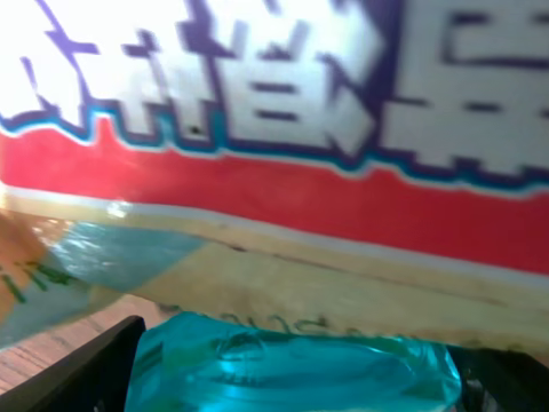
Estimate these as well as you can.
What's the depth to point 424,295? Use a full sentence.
Point 424,295 sits 4.0 centimeters from the camera.

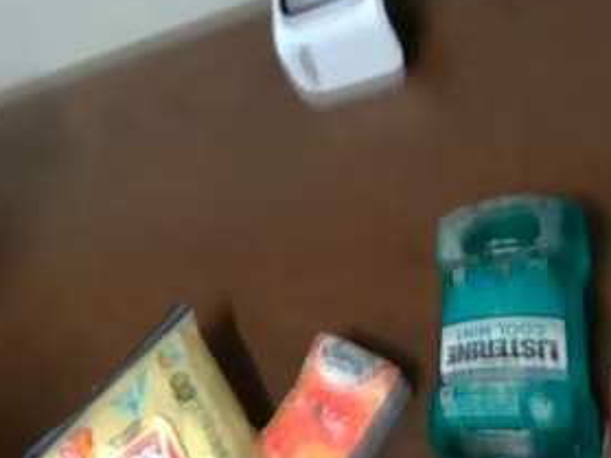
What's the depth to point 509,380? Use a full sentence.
Point 509,380 sits 31.7 centimeters from the camera.

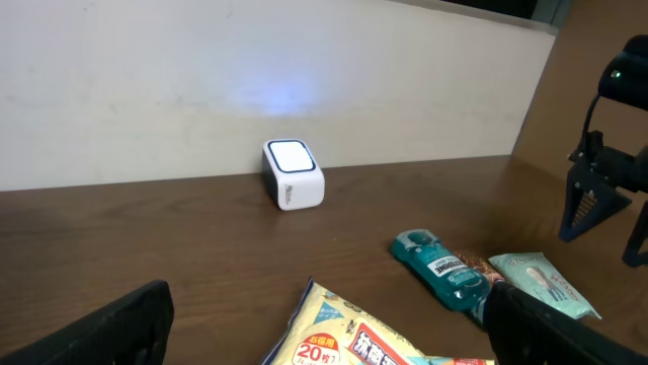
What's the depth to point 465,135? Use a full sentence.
Point 465,135 sits 92.5 centimeters from the camera.

